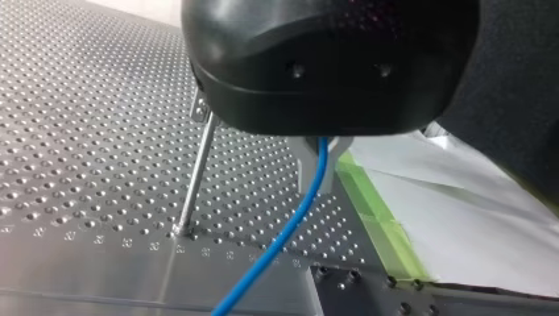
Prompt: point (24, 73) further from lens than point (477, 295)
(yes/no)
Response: yes

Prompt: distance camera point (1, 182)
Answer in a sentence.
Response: Relative to the camera, point (1, 182) sits at a depth of 31.6 centimetres.

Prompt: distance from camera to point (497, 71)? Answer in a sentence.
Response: The z-distance from the camera to point (497, 71) is 78.8 centimetres.

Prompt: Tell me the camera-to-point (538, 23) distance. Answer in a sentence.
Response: In this image, the depth of point (538, 23) is roughly 71.6 centimetres.

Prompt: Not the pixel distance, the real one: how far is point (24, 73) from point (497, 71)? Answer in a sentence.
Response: A string stretched from point (24, 73) to point (497, 71) would measure 79.4 centimetres.

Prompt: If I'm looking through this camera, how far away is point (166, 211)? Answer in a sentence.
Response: The camera sees point (166, 211) at a depth of 35.1 centimetres.

